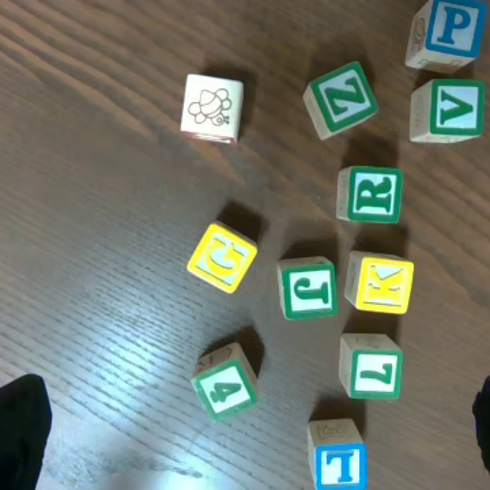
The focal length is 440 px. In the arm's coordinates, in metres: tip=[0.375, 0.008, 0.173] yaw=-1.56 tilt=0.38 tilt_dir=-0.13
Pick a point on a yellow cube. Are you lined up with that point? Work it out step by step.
Yellow cube: at (223, 253)
Going straight down, the gripper lands at: (241, 284)
Error right in the picture ≈ -0.010 m
Error up in the picture ≈ 0.017 m
Picture right, in the arm's axes = (cos(yaw), sin(yaw)) = (cos(-1.56), sin(-1.56)) = (0.011, -1.000)
Picture up, in the arm's axes = (-sin(yaw), cos(yaw)) = (1.000, 0.011)
Move = error right * picture right + error up * picture up = -0.010 * (0.011, -1.000) + 0.017 * (1.000, 0.011) = (0.017, 0.010) m
Target = tip + move = (0.375, 0.008) + (0.017, 0.010) = (0.392, 0.018) m
Length of the move = sqrt(0.017^2 + 0.010^2) = 0.01972 m
Lined up (within 0.02 m)? 0.01972 < 0.02, so yes
